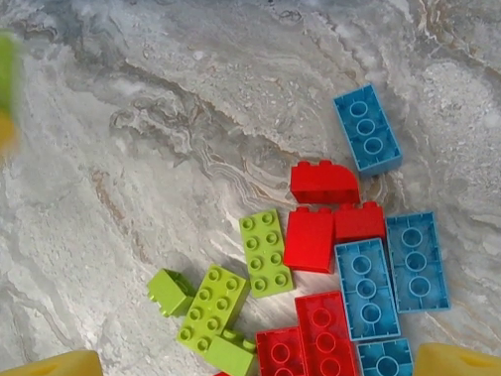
### If this shot were printed on clear film and looked at from the front, would the green brick at x=264, y=245 appear on the left or right of the light blue brick at x=376, y=151?
[A] right [B] left
B

### Sliding the green brick at x=264, y=245 toward the light blue brick at x=376, y=151? Push it left or right, as the camera sees it?
[A] right [B] left
A

